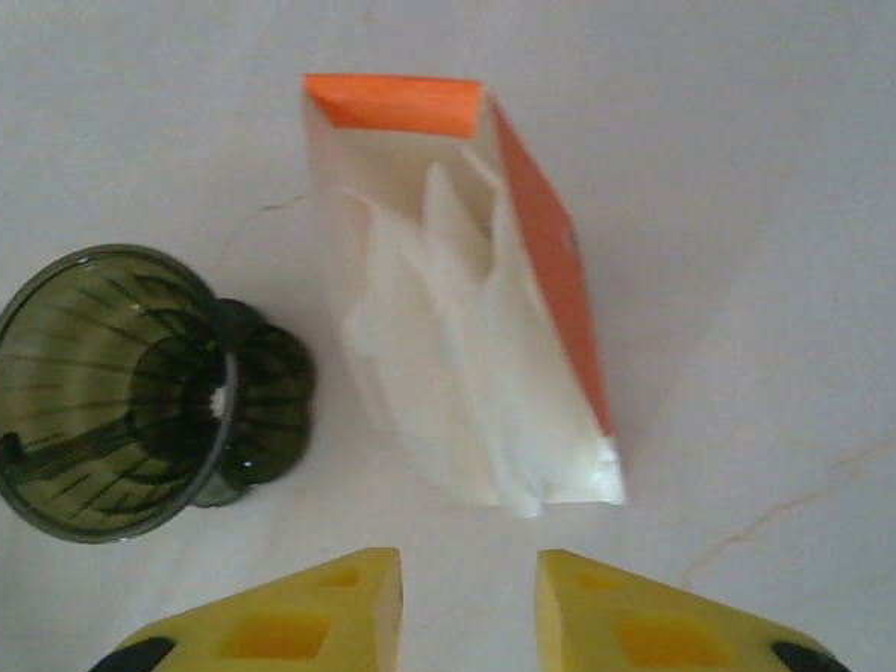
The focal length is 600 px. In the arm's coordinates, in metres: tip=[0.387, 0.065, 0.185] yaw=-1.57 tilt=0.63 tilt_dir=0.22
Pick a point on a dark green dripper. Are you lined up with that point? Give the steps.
Dark green dripper: at (117, 395)
Where the gripper would land if lowered straight down: (521, 504)
Offset right in the picture ≈ -0.172 m
Offset up in the picture ≈ 0.042 m
Picture right, in the arm's axes = (cos(yaw), sin(yaw)) = (cos(-1.57), sin(-1.57)) = (0.001, -1.000)
Picture up, in the arm's axes = (-sin(yaw), cos(yaw)) = (1.000, 0.001)
Move = offset right × picture right + offset up × picture up = -0.172 × (0.001, -1.000) + 0.042 × (1.000, 0.001) = (0.042, 0.172) m
New position = tip + move = (0.387, 0.065) + (0.042, 0.172) = (0.429, 0.237) m
Length of the move = √(0.042² + 0.172²) = 0.177 m
Lined up (within 0.02 m)? 0.177 ≥ 0.02, so no
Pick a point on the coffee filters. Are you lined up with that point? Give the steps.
Coffee filters: at (434, 349)
Where the gripper would land if lowered straight down: (521, 504)
Offset right in the picture ≈ -0.021 m
Offset up in the picture ≈ 0.048 m
Picture right, in the arm's axes = (cos(yaw), sin(yaw)) = (cos(-1.57), sin(-1.57)) = (0.001, -1.000)
Picture up, in the arm's axes = (-sin(yaw), cos(yaw)) = (1.000, 0.001)
Move = offset right × picture right + offset up × picture up = -0.021 × (0.001, -1.000) + 0.048 × (1.000, 0.001) = (0.048, 0.021) m
New position = tip + move = (0.387, 0.065) + (0.048, 0.021) = (0.435, 0.086) m
Length of the move = √(0.048² + 0.021²) = 0.052 m
Lined up (within 0.02 m)? 0.052 ≥ 0.02, so no
